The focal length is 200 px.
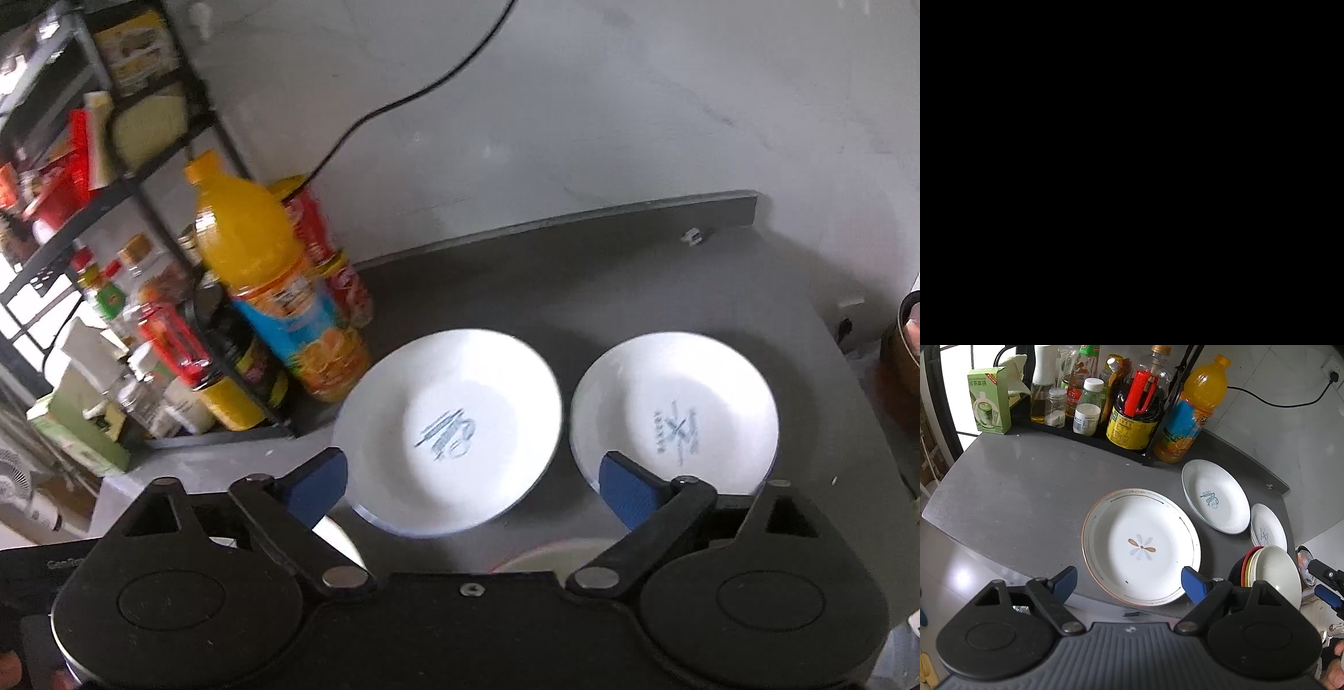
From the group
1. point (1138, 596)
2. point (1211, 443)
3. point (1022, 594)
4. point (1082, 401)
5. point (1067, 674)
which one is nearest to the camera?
point (1067, 674)

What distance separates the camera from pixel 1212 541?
39.6 cm

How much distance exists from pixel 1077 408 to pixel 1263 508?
54.9 cm

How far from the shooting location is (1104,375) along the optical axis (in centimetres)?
31.5

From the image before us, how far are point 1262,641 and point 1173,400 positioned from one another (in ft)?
1.14

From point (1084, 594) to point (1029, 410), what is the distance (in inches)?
18.10

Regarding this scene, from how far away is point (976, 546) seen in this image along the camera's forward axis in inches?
9.94

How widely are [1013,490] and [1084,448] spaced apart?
7.02 inches

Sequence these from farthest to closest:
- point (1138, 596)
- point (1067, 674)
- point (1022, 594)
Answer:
1. point (1138, 596)
2. point (1022, 594)
3. point (1067, 674)

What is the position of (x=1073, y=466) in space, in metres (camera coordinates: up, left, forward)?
(0.112, 0.112, 0.377)

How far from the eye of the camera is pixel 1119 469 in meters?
0.41

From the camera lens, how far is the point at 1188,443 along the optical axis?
40.5 centimetres

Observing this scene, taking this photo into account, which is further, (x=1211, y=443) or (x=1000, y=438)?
(x=1211, y=443)

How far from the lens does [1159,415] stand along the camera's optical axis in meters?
0.34

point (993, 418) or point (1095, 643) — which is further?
point (993, 418)

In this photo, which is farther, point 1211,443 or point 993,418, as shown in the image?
point 1211,443

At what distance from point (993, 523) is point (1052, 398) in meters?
0.27

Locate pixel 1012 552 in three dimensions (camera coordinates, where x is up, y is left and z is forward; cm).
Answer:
(-4.8, 18.5, 27.1)

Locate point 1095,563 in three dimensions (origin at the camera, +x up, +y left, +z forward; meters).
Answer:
(-0.061, 0.049, 0.282)

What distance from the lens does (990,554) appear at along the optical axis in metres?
0.26

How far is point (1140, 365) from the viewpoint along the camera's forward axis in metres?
0.26

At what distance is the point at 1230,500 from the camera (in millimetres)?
459

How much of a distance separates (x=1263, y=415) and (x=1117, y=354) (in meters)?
0.44
